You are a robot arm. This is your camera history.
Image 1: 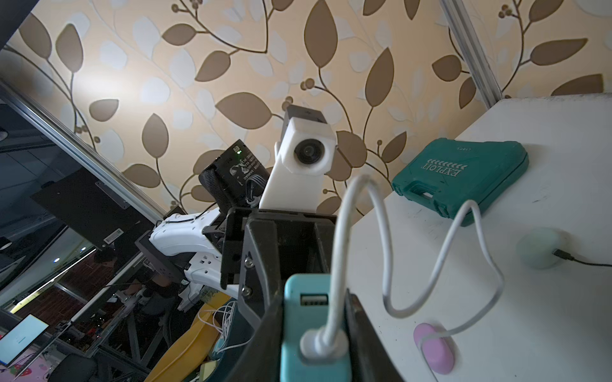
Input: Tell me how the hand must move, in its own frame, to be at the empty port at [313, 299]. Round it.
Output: 0.00 m to the right / 0.01 m up / 0.00 m back
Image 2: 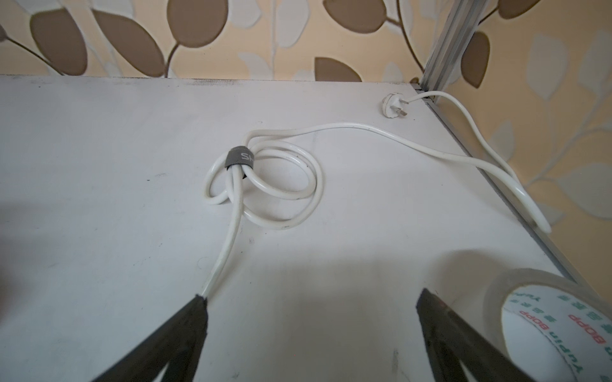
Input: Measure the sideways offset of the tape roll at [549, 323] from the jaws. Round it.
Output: 0.16 m to the right
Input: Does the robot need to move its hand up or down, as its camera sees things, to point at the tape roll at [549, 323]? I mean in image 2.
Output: Down
